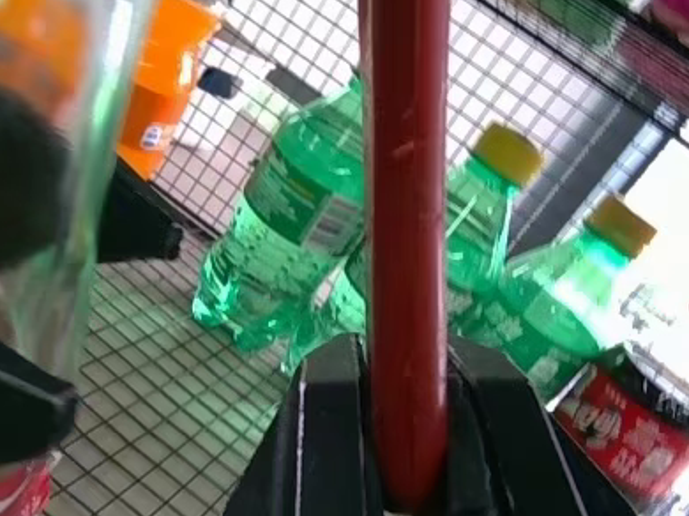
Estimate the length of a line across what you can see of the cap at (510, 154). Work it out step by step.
True size: about 2.9 cm
Edge pixels: (481, 134), (536, 173)
Size in the image = sqrt((536 - 481)^2 + (173 - 134)^2) = 67 px
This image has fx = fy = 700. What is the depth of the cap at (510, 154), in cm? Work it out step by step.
Depth = focal length * true size / size in the image = 700 * 2.9 / 67 = 30.3 cm
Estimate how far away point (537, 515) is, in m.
0.063
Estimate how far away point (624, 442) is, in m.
0.295
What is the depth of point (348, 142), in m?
0.305
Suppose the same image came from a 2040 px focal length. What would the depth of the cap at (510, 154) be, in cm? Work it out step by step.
Depth = focal length * true size / size in the image = 2040 * 2.9 / 67 = 88.3 cm
